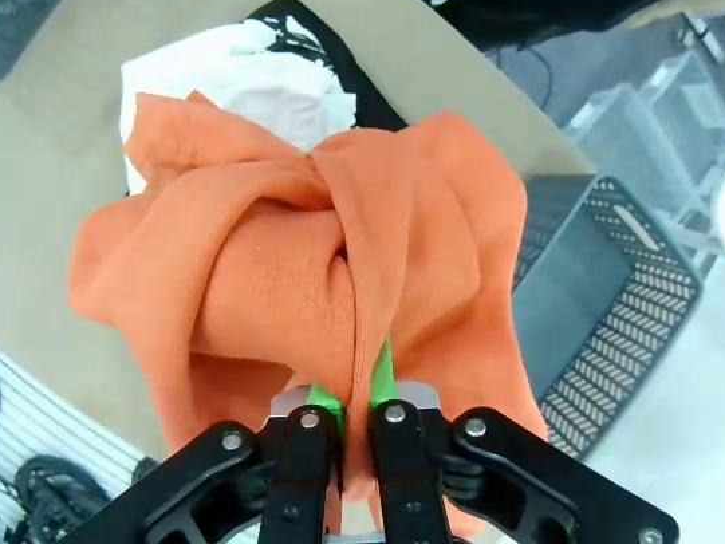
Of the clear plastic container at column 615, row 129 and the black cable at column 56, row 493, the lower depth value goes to the black cable.
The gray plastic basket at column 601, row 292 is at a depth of 23 inches.
